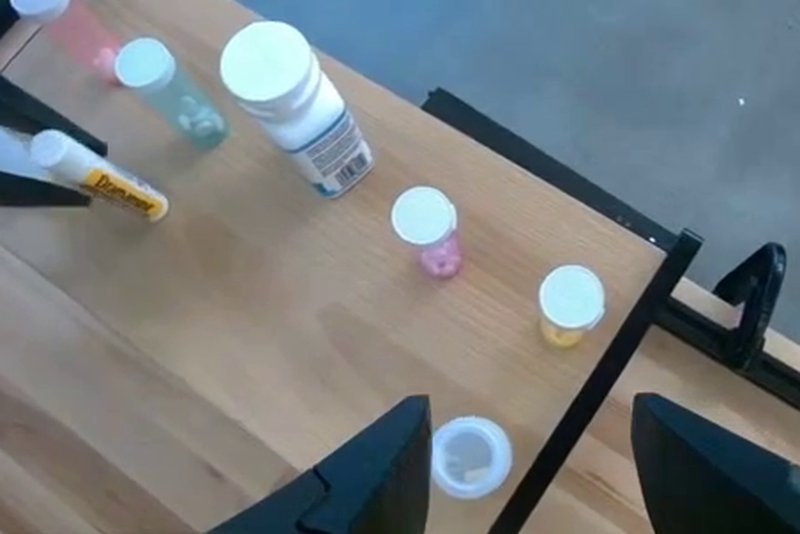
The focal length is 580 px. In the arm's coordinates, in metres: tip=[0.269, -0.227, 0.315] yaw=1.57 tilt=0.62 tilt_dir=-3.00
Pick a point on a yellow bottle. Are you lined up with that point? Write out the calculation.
Yellow bottle: pixel (569, 305)
Spot straight below the gripper: (545, 448)
Offset right in the picture: about 0.011 m
Offset up in the picture: about 0.055 m
Picture right, in the arm's axes = (cos(yaw), sin(yaw)) = (cos(1.57), sin(1.57)) = (0.001, 1.000)
Picture up, in the arm's axes = (-sin(yaw), cos(yaw)) = (-1.000, 0.001)
Move = offset right * picture right + offset up * picture up = 0.011 * (0.001, 1.000) + 0.055 * (-1.000, 0.001) = (-0.055, 0.011) m
New position = tip + move = (0.269, -0.227) + (-0.055, 0.011) = (0.214, -0.216) m
Length of the move = sqrt((-0.055)^2 + 0.011^2) = 0.056 m
Lined up (within 0.02 m)? 0.056 >= 0.02, so no
